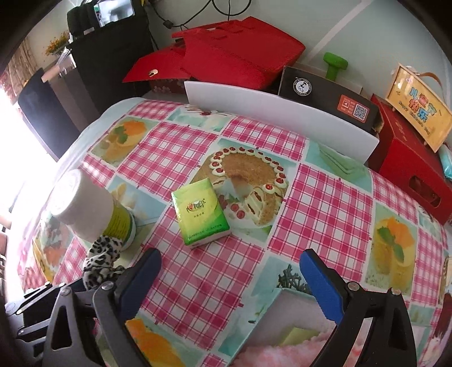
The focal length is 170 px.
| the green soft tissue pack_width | 1.8 inches. |
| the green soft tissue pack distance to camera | 6.4 inches. |
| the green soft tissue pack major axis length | 2.5 inches. |
